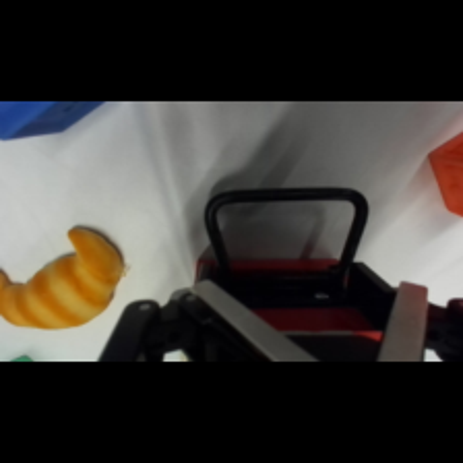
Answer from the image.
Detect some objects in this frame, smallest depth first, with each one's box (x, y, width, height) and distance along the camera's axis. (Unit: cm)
- blue plastic block: [0, 101, 103, 40]; 11.5 cm
- toy croissant: [0, 227, 124, 104]; 18.5 cm

